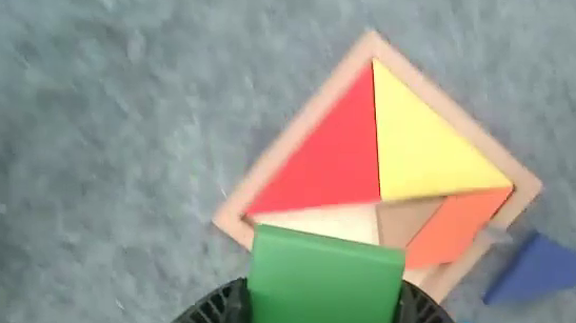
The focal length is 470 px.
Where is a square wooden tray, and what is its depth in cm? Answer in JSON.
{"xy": [231, 218], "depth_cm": 24.9}
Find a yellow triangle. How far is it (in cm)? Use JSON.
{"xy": [421, 141], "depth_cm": 24.7}
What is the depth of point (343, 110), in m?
0.242
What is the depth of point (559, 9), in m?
0.248
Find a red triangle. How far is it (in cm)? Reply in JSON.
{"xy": [325, 163], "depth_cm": 24.6}
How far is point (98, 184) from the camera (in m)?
0.242
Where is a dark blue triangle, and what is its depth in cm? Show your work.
Location: (540, 269)
Edge pixels: (528, 233), (545, 296)
Apparent size = √((545 - 528)² + (296 - 233)²) = 65 px
Actual size ≈ 3.9 cm
Depth = focal length × actual size / apparent size = 470 × 3.9 / 65 = 28.2 cm
